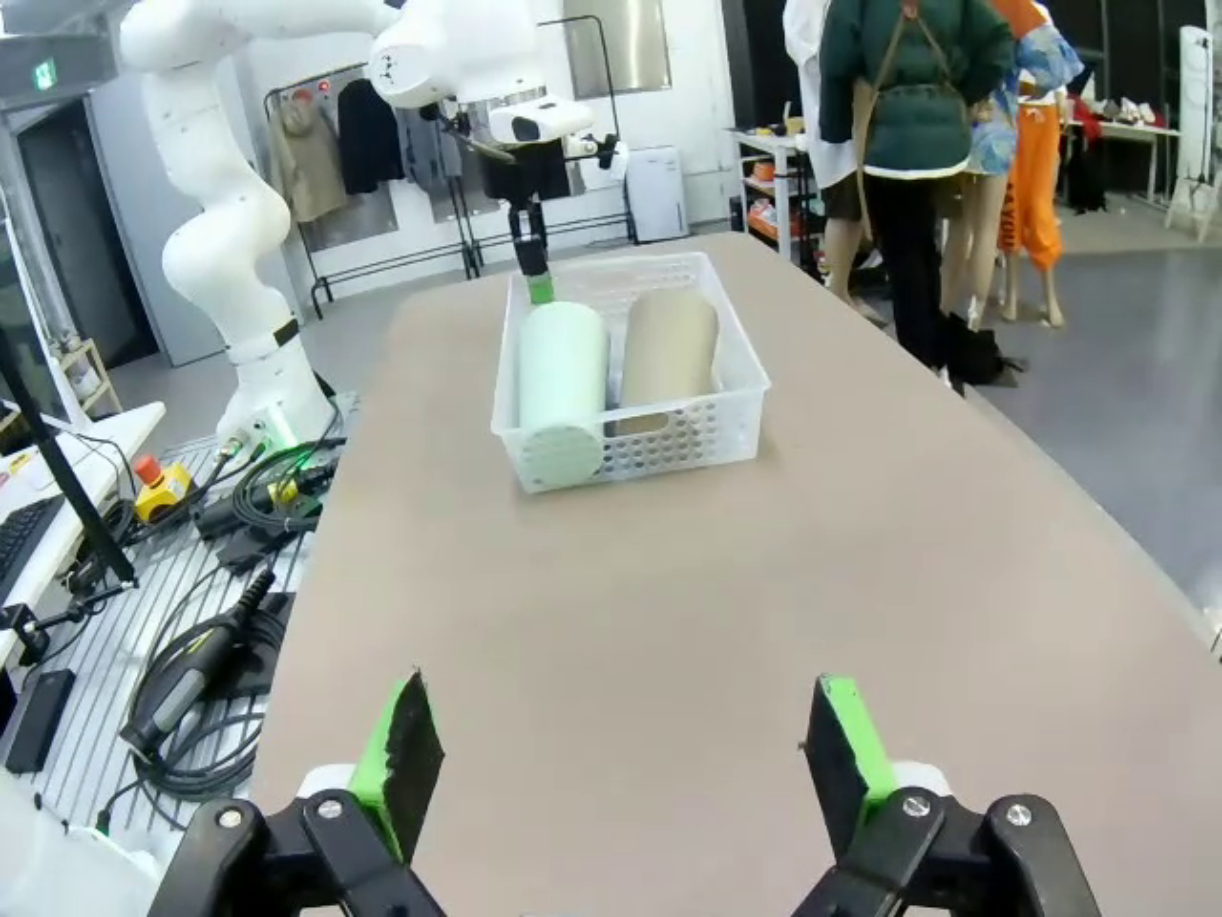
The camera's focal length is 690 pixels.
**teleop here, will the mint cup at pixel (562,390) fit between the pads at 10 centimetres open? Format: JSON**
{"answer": true}

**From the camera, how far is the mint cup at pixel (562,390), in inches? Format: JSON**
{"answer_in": 20.8}

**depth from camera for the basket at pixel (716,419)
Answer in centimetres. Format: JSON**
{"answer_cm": 52.0}

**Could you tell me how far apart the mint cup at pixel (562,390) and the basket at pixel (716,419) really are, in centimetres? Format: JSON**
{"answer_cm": 12.0}

